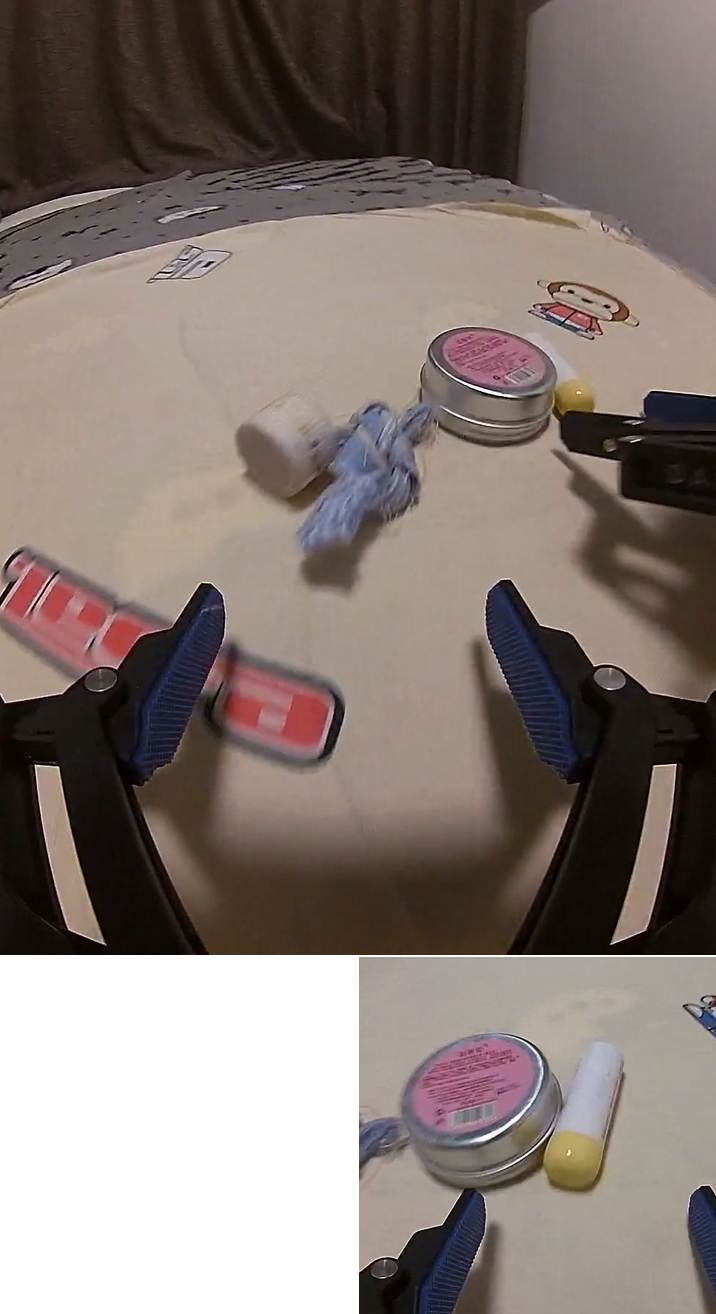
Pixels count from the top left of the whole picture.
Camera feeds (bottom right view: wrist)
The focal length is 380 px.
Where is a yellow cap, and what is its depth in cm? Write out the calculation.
Position in the image: (573, 1162)
Opposite edges: (566, 1188), (578, 1132)
Size in pixels = sqrt((578 - 566)^2 + (1188 - 1132)^2) = 57 px
Physical size ≈ 2.1 cm
Distance = focal length * physical size / size in pixels = 380 * 2.1 / 57 = 14.0 cm
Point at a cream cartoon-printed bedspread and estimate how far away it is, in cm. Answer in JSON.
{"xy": [708, 1139], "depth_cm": 15.0}
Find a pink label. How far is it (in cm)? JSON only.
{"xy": [481, 1115], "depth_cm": 13.6}
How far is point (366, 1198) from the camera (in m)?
0.141
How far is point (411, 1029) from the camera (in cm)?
22.3
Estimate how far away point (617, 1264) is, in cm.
11.8
